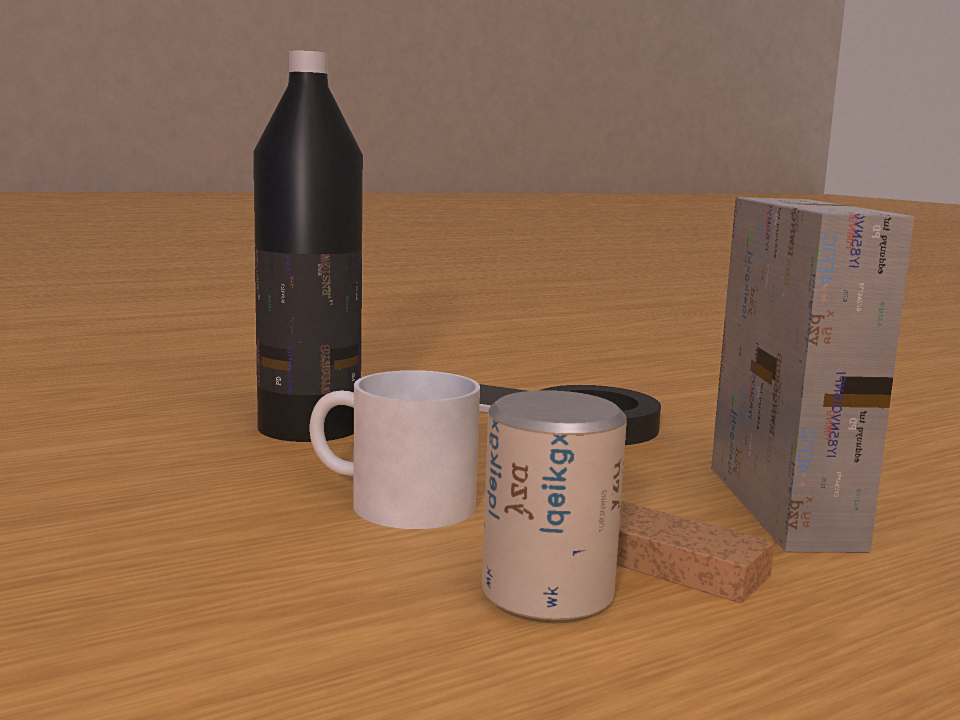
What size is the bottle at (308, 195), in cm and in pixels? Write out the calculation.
True size ≈ 31.1 cm
Edges: (308, 51), (308, 441)
Size in the image = 441 - 51 = 390 px
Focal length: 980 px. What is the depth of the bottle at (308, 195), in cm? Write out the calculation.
Depth = focal length · true size / size in the image = 980 · 31.1 / 390 = 78.1 cm
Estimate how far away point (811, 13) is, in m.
5.57
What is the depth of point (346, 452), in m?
0.79
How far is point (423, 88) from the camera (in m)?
4.41
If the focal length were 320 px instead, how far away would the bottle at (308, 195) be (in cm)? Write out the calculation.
Depth = focal length · true size / size in the image = 320 · 31.1 / 390 = 25.5 cm
